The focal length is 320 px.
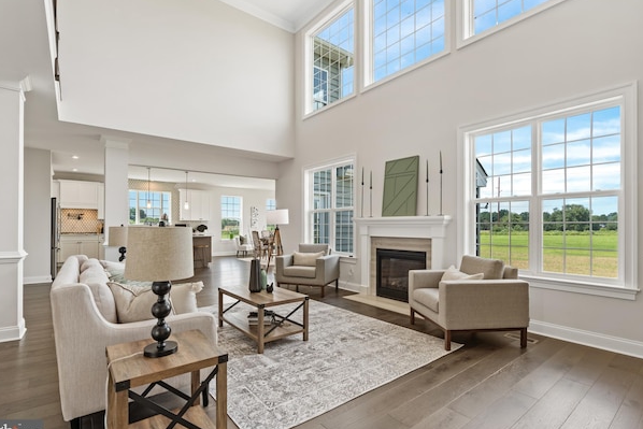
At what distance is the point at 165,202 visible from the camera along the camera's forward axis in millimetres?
11482

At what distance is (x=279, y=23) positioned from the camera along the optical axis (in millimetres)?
6931

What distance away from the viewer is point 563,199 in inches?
139

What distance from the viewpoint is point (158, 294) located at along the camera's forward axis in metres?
1.67

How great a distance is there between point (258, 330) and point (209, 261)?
6.94 meters

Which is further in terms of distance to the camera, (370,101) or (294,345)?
(370,101)

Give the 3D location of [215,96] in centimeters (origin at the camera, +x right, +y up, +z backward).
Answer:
(-197, 219, -596)

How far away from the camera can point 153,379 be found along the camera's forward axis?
139 centimetres

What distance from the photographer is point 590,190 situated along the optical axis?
11.0 ft

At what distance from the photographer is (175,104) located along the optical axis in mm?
5507

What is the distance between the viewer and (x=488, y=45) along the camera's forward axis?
13.2 feet

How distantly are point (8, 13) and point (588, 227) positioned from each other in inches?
211

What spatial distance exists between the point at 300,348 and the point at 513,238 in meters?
2.80

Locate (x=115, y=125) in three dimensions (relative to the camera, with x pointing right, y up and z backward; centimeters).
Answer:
(-319, 138, -493)

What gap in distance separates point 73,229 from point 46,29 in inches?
339

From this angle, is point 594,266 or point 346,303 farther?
point 346,303

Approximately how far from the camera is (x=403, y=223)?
4.86m

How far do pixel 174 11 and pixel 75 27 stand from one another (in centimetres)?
158

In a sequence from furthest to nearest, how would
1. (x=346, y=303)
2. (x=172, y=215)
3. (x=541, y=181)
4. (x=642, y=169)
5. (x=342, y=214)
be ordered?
(x=172, y=215) > (x=342, y=214) > (x=346, y=303) > (x=541, y=181) > (x=642, y=169)

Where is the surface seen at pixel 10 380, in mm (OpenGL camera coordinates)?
(-2373, -1261, -2408)

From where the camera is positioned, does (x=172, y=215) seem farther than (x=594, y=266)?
Yes

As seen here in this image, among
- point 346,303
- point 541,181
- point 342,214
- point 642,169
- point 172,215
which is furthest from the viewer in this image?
point 172,215

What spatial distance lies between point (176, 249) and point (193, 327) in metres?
0.69
